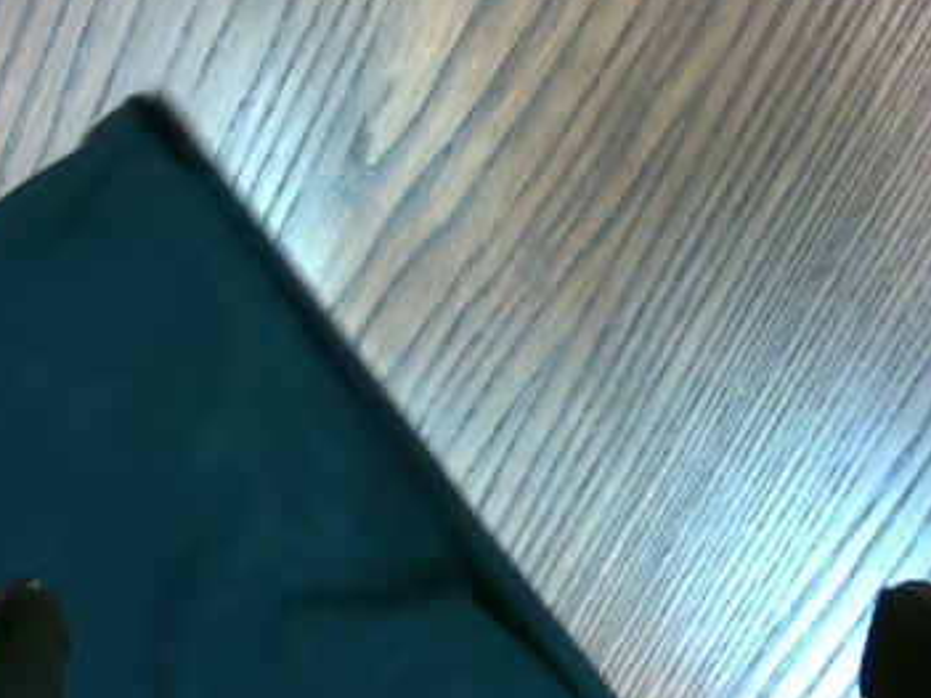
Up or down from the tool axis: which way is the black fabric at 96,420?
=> Down.
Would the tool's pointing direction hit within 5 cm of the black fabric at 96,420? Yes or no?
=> No.
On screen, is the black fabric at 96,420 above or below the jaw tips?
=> Above.
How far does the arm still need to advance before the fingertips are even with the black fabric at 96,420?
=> 0.127 m.
